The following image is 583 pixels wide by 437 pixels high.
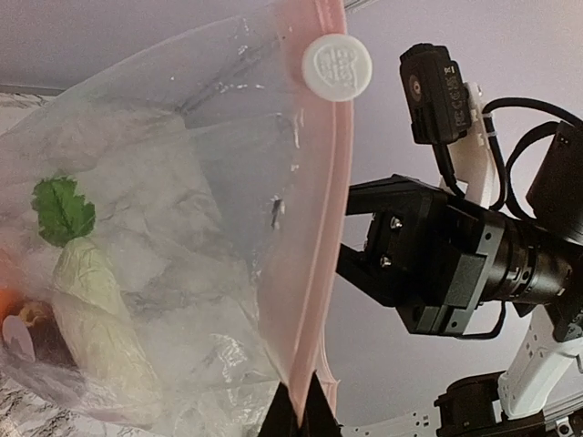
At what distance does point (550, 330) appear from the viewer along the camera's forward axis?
19.9 cm

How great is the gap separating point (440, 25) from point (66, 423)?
0.842 meters

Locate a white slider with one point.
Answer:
(337, 66)

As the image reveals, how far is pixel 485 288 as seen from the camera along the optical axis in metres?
0.148

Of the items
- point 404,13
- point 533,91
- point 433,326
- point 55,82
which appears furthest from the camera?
point 404,13

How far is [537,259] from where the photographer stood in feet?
0.481

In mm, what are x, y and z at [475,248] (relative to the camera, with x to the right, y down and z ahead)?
(80, 11, 122)

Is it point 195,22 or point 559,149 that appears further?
point 195,22

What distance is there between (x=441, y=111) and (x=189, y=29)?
1.590 ft

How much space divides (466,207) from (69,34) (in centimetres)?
51.0

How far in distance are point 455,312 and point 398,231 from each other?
2.02 inches

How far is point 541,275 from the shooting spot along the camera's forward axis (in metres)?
0.147

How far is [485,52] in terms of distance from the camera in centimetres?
43.9

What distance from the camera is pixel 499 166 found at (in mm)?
134

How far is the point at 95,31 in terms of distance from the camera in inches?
12.71

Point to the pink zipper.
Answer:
(317, 254)

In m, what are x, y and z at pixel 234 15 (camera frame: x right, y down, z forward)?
(-0.110, -0.369, 0.448)

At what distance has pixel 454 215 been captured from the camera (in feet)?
0.460

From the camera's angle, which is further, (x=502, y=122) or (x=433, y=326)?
(x=502, y=122)
